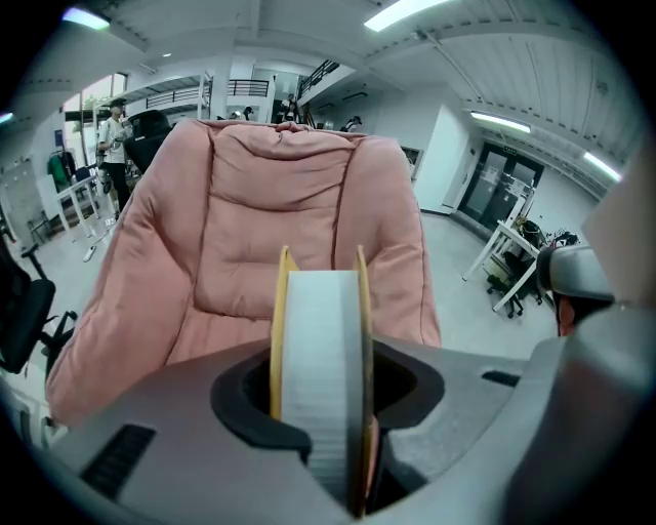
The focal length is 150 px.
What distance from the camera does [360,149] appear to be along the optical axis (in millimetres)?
345

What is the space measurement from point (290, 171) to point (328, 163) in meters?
0.095

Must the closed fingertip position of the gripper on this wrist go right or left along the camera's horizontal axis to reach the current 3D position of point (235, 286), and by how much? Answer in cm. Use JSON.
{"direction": "left", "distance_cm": 22.7}

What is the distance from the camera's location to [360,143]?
0.350 meters

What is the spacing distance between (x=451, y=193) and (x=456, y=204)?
67.6 centimetres

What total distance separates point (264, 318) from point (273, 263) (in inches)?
5.61

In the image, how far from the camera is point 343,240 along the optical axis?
0.346 metres

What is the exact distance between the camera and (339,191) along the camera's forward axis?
37.2cm

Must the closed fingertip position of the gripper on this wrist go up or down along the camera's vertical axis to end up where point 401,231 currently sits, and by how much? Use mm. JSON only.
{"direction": "up", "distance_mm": 106}

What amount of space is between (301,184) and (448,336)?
1.404 m

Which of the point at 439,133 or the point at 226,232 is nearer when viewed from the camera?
the point at 226,232

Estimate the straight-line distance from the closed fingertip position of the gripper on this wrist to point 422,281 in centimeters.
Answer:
19.6

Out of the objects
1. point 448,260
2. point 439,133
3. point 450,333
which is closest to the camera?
point 450,333

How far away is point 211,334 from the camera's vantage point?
283mm

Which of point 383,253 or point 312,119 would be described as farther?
point 312,119

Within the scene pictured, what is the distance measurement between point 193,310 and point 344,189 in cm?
47.9

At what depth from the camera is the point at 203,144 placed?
0.271m

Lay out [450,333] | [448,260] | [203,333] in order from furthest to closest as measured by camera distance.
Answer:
[448,260] > [450,333] > [203,333]

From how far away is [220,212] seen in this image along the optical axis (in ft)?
1.071

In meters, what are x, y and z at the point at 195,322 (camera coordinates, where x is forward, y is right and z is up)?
(0.282, -0.304, -0.147)

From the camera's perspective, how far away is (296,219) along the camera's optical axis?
1.209ft

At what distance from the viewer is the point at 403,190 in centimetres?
28.1

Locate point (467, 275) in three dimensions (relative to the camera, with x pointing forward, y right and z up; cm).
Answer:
(146.7, 169.8, -18.9)

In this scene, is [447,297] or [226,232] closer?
[226,232]

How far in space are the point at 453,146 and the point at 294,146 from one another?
167.85 inches

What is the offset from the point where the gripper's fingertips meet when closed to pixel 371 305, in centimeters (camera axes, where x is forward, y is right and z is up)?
(13.2, 6.6, -2.1)

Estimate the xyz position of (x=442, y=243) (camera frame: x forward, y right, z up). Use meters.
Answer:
(2.209, 1.926, 0.267)
